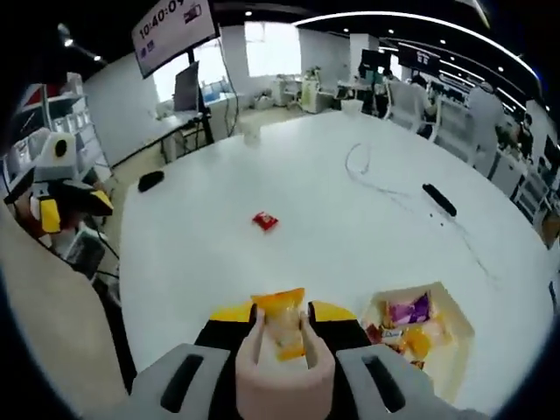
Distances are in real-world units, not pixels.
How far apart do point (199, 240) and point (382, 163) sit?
499mm

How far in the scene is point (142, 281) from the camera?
24.8 centimetres

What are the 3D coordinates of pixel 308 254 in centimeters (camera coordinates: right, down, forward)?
(3.8, 5.7, 27.7)

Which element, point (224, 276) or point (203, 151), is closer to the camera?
point (224, 276)

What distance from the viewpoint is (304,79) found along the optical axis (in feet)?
10.576

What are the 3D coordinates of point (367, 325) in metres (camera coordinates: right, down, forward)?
(0.096, 0.124, 0.170)

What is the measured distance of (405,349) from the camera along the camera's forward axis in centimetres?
14.3

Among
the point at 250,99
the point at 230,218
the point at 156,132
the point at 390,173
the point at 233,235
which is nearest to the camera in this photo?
the point at 233,235

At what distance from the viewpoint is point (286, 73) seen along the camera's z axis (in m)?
3.979

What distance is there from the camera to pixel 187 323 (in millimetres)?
203

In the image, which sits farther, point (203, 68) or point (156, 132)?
point (203, 68)

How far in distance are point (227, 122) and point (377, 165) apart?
2093mm

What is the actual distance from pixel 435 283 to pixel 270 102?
492.1 centimetres

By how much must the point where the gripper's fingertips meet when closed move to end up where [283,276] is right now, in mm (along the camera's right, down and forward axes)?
(-11, 29, 126)

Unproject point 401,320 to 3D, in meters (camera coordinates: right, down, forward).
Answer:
(0.144, 0.127, 0.167)

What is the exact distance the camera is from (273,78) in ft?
12.922

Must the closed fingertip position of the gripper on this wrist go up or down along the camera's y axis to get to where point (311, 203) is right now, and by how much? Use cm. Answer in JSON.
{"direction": "up", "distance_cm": 8.1}

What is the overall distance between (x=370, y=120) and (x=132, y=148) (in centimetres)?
469.8

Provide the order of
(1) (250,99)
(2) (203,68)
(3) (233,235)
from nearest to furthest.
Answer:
(3) (233,235) < (2) (203,68) < (1) (250,99)

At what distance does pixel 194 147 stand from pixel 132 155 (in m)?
2.339

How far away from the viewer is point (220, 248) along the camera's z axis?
0.967ft

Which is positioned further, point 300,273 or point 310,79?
point 310,79

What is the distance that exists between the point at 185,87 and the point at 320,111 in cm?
343.1

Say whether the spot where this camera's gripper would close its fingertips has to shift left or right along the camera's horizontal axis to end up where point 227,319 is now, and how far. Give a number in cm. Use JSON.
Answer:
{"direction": "left", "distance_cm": 3.9}

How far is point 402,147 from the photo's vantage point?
21.57 inches

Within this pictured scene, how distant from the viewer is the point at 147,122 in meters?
2.925

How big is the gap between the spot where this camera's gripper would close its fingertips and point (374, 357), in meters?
0.084
